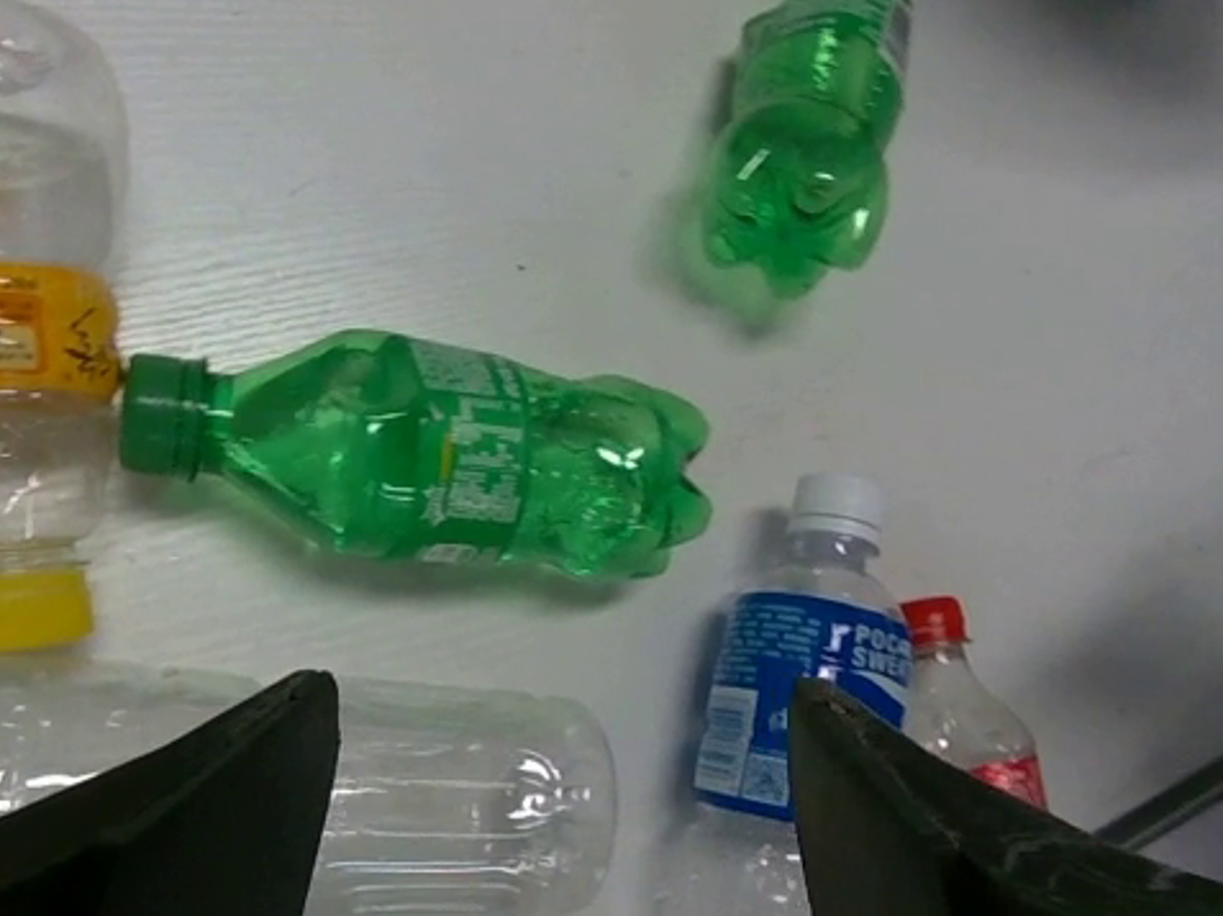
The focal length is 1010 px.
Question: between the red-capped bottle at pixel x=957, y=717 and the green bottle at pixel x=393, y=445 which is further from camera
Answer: the red-capped bottle

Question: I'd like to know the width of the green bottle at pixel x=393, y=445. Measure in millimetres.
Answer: 57 millimetres

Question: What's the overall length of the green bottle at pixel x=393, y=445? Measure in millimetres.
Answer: 151 millimetres

